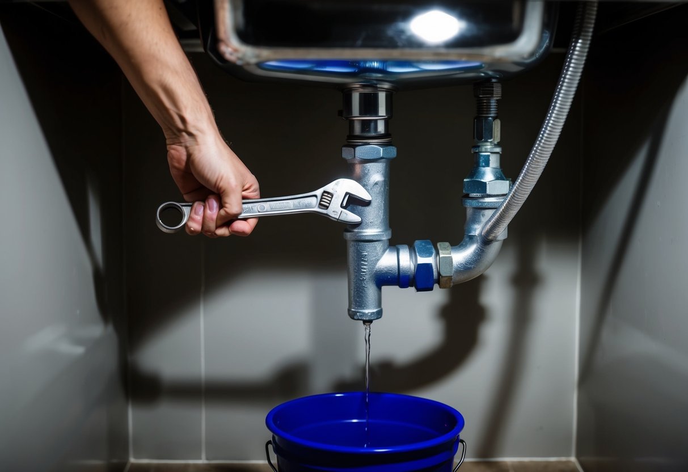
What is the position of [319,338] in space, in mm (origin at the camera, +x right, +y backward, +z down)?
(-34, -939, 142)

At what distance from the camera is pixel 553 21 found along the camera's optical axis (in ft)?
2.01

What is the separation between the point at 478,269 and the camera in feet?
2.51

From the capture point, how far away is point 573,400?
3.14 ft

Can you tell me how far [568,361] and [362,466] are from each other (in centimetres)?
42

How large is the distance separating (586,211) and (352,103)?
386mm

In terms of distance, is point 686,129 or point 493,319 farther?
point 493,319

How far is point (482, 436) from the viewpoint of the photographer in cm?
96

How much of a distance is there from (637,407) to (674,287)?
17 cm

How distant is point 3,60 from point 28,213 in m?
0.14

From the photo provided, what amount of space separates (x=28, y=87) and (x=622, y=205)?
2.19ft

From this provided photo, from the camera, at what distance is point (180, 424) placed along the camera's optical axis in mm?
950

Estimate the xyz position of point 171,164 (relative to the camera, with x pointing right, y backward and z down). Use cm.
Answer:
(-17, -67, -7)

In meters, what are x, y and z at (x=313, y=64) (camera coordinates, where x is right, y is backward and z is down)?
(-0.03, -0.62, -0.16)

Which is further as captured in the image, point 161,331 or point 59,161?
point 161,331

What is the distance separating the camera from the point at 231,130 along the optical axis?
2.96 feet

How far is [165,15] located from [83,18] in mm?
71

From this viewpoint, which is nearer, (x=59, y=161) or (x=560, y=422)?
(x=59, y=161)

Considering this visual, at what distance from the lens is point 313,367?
0.94 metres

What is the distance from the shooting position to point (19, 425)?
2.11 ft

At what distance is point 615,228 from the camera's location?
833mm
